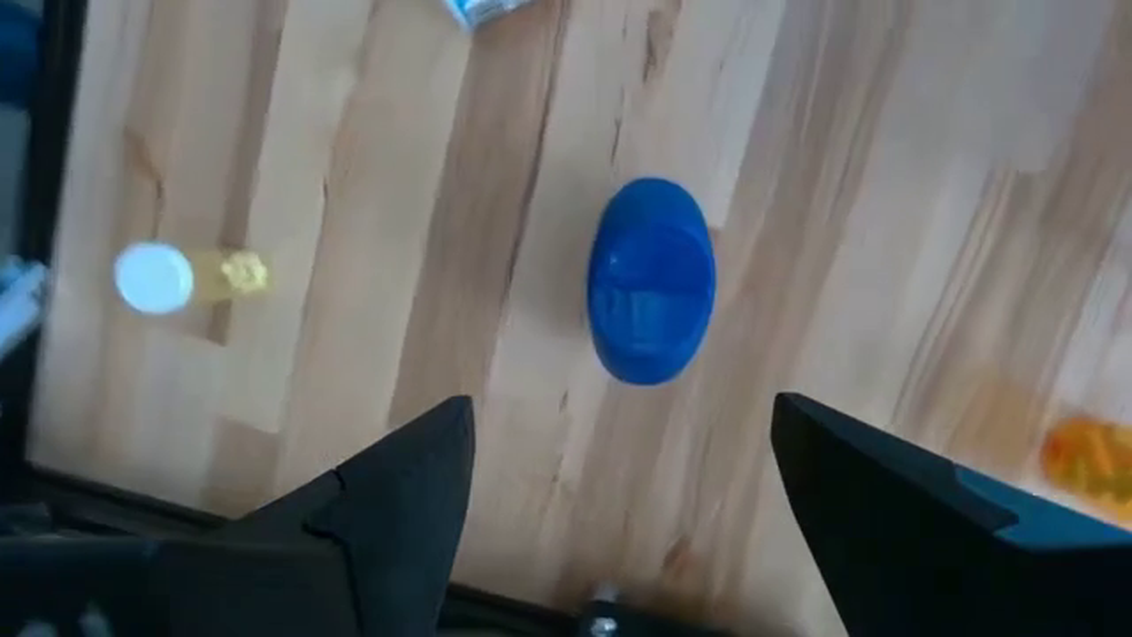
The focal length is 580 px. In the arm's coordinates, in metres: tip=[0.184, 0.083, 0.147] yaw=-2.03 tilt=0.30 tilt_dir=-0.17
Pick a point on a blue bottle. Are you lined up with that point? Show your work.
Blue bottle: at (653, 280)
Going straight down, the gripper lands at: (632, 360)
Offset right in the image: about 0.005 m
Offset up in the image: about 0.025 m
Image right, in the arm's axes = (cos(yaw), sin(yaw)) = (cos(-2.03), sin(-2.03)) = (-0.443, -0.896)
Image up, in the arm's axes = (-sin(yaw), cos(yaw)) = (0.896, -0.443)
Move = offset right * image right + offset up * image up = 0.005 * (-0.443, -0.896) + 0.025 * (0.896, -0.443) = (0.020, -0.016) m
New position = tip + move = (0.184, 0.083) + (0.020, -0.016) = (0.204, 0.067) m
Length of the move = sqrt(0.020^2 + (-0.016)^2) = 0.026 m
Lined up (within 0.02 m)? 0.026 >= 0.02, so no
